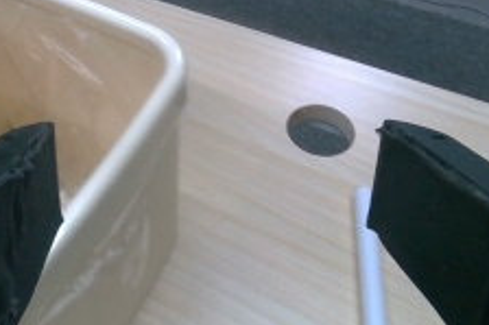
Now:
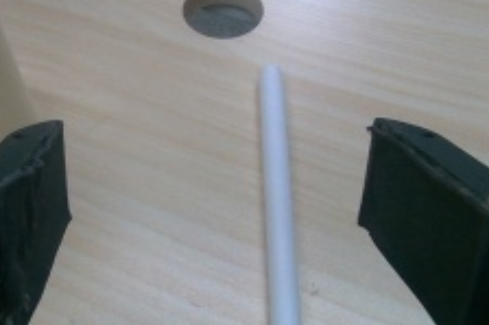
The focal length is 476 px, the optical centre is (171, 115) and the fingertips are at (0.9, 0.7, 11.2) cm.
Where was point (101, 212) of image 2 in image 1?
[227, 299]
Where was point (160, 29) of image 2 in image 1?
[268, 142]
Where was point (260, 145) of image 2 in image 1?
[357, 254]
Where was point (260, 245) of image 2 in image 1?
out of view
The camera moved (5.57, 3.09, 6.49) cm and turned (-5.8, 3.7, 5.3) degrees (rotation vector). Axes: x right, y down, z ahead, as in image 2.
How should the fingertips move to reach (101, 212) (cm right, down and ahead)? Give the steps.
Same point in image 1: (227, 299)
Lens distortion: small
With the camera's turn undone = (227, 299) rotated by (5.8, -3.7, -5.3) degrees = (209, 240)
Shift in x = 209 - 101 = 108 px
Pixels from centre = 209 - 171 = 38 px
Depth = (focal length * move right - pixels from centre * move ahead) / shift = (476 * 5.57 - 38 * 6.49) / 108 = (2651.32 - 246.62) / 108 = 2404.7 / 108 = 22.3 cm
Right of the camera = (x - centre x) * depth / focal length = (101 - 171) * 22.3 / 476 = -3.3 cm
Down from the camera = (y - centre y) * depth / focal length = (212 - 115) * 22.3 / 476 = 4.5 cm
From the fingertips = (right, down, depth) - fingertips = (-3.3, 4.5, 22.3) - (0.9, 0.7, 11.2) = (-4.2, 3.8, 11.1) cm
Would closing now pinch that exact spot? no
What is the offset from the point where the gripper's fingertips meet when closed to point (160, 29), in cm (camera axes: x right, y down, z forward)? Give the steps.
Same point in image 1: (268, 142)
Lens distortion: small
With the camera's turn undone = (268, 142) rotated by (5.8, -3.7, -5.3) degrees = (236, 86)
Shift in x = 236 - 160 = 76 px
Pixels from centre = 236 - 171 = 65 px
Depth = (focal length * move right - pixels from centre * move ahead) / shift = (476 * 5.57 - 65 * 6.49) / 76 = (2651.32 - 421.85) / 76 = 2229.47 / 76 = 29.3 cm
Right of the camera = (x - centre x) * depth / focal length = (160 - 171) * 29.3 / 476 = -0.7 cm
Down from the camera = (y - centre y) * depth / focal length = (29 - 115) * 29.3 / 476 = -5.3 cm
From the fingertips = (right, down, depth) - fingertips = (-0.7, -5.3, 29.3) - (0.9, 0.7, 11.2) = (-1.6, -6.0, 18.1) cm
Would closing now pinch that exact spot? no
